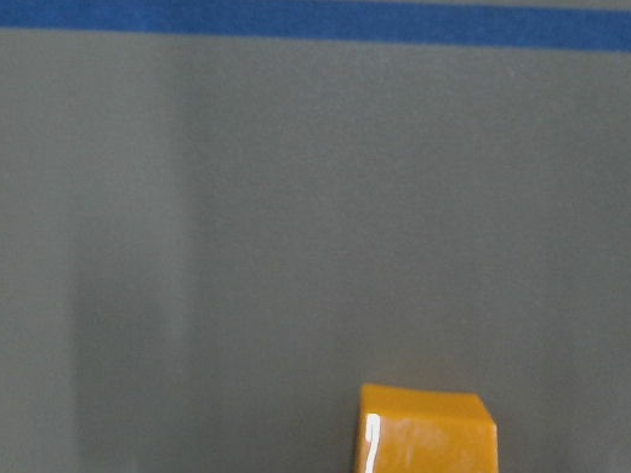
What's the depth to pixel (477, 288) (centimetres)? 14.3 centimetres.
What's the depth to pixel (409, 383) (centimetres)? 14.6 centimetres.
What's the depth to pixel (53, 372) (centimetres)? 15.2 centimetres.
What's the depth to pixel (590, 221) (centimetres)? 14.1 centimetres.
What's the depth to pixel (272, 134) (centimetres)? 14.4 centimetres.
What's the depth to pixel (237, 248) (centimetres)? 14.6 centimetres.
